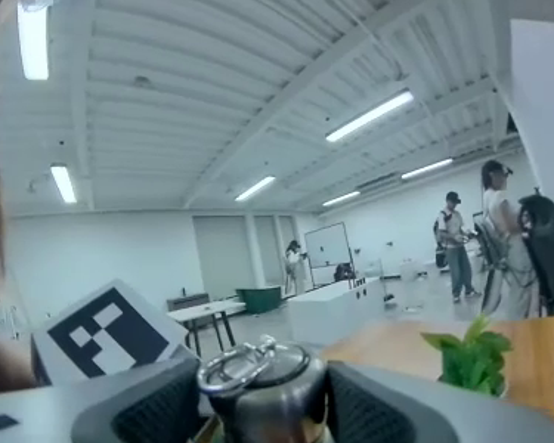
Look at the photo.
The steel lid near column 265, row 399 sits 2.2 inches from the camera.
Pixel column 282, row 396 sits 2.3 inches from the camera.
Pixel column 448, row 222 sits 106.3 inches from the camera.
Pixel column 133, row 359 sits 4.0 inches from the camera.
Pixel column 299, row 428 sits 2.2 inches from the camera.
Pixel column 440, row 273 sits 163.3 inches from the camera.
